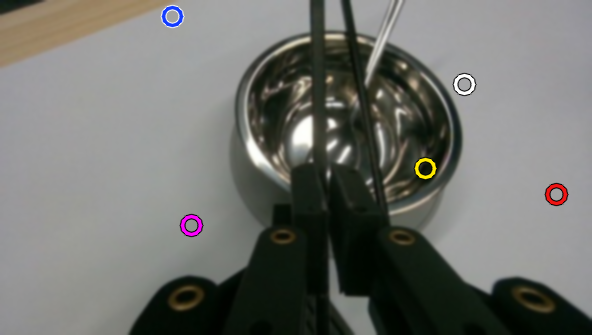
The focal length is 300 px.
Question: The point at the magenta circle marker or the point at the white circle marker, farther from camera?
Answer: point at the white circle marker

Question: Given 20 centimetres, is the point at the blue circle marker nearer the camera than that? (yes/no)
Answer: no

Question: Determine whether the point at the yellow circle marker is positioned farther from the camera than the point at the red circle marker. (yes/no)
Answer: no

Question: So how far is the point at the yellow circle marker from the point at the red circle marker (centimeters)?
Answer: 12.9

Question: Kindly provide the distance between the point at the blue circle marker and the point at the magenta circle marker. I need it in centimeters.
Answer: 20.3

